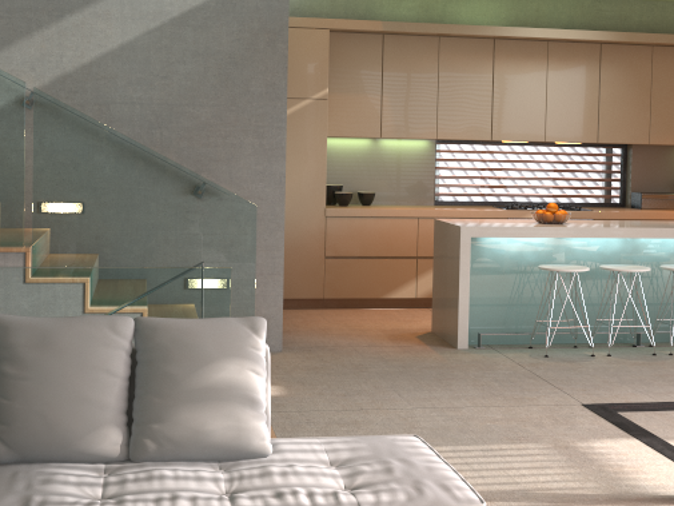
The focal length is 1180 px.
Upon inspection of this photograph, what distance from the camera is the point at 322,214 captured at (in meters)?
10.4

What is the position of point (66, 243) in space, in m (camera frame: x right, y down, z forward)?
(-1.54, -0.06, 6.81)

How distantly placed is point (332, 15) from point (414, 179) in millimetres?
1724

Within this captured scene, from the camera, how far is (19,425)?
4.03 m

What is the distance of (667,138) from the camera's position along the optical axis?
11137 millimetres

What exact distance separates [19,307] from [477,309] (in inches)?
184

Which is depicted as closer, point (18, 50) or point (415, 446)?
point (415, 446)

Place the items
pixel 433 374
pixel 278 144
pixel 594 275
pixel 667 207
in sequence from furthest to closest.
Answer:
1. pixel 667 207
2. pixel 594 275
3. pixel 278 144
4. pixel 433 374

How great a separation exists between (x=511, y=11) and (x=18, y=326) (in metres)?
8.01

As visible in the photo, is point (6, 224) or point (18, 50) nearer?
point (6, 224)

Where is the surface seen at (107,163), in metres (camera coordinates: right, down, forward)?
(-1.31, -0.52, 6.80)

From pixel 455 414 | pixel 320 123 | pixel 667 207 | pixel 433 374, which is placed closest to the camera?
pixel 455 414

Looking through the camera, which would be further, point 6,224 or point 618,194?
point 618,194

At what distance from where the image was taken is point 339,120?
1061 centimetres

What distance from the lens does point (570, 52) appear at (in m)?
10.9

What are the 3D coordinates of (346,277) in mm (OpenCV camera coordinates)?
(87, 210, 10537)

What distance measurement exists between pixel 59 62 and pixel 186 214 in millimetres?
1812

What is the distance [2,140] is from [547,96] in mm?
5764

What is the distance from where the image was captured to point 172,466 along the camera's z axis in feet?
13.4

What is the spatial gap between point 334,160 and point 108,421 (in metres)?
7.13

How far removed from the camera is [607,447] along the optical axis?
5901mm

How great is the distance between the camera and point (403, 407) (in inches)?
265

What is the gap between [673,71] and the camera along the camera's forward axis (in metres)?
11.1
